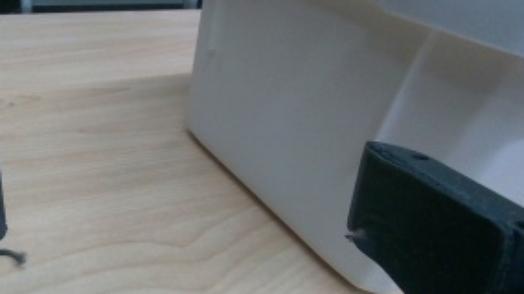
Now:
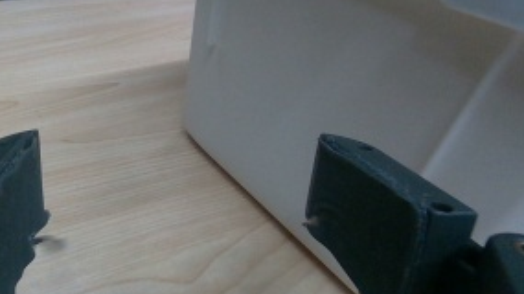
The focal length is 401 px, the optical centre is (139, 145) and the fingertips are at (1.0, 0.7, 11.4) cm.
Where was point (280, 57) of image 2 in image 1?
[268, 59]
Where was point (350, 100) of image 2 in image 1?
[321, 93]
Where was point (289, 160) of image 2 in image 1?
[274, 148]
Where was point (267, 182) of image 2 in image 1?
[256, 169]
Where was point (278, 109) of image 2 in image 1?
[266, 104]
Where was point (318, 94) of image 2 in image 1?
[298, 90]
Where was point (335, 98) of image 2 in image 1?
[310, 92]
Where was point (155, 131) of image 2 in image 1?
[160, 128]
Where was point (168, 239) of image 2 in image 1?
[166, 212]
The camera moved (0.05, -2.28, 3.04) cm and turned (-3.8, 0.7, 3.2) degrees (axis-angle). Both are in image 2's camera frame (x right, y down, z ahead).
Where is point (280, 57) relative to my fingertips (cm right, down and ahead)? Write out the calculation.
Match in image 1: (268, 59)
Lens distortion: small
With the camera's turn undone = (268, 59) rotated by (3.8, -0.7, -3.2) degrees = (259, 24)
Shift in y = 24 - 57 = -33 px
Pixels from centre = 24 - 145 = -121 px
Depth = (focal length * move down - pixels from centre * move ahead) / shift = (401 * (-2.28) - (-121) * 3.04) / (-33) = (-914.28 - (-367.84)) / (-33) = -546.44 / (-33) = 16.6 cm
Right of the camera = (x - centre x) * depth / focal length = (280 - 139) * 16.6 / 401 = 5.8 cm
Down from the camera = (y - centre y) * depth / focal length = (57 - 145) * 16.6 / 401 = -3.6 cm
Offset = (right, down, depth) - fingertips = (5.8, -3.6, 16.6) - (1.0, 0.7, 11.4) = (4.8, -4.3, 5.2) cm
Between the fingers? no
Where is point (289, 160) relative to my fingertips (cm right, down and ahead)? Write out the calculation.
Match in image 1: (274, 148)
Lens distortion: small
With the camera's turn undone = (274, 148) rotated by (3.8, -0.7, -3.2) degrees = (268, 114)
Shift in y = 114 - 160 = -46 px
Pixels from centre = 114 - 145 = -31 px
Depth = (focal length * move down - pixels from centre * move ahead) / shift = (401 * (-2.28) - (-31) * 3.04) / (-46) = (-914.28 - (-94.24)) / (-46) = -820.04 / (-46) = 17.8 cm
Right of the camera = (x - centre x) * depth / focal length = (289 - 139) * 17.8 / 401 = 6.7 cm
Down from the camera = (y - centre y) * depth / focal length = (160 - 145) * 17.8 / 401 = 0.7 cm
Offset = (right, down, depth) - fingertips = (6.7, 0.7, 17.8) - (1.0, 0.7, 11.4) = (5.7, 0.0, 6.4) cm
Between the fingers? no
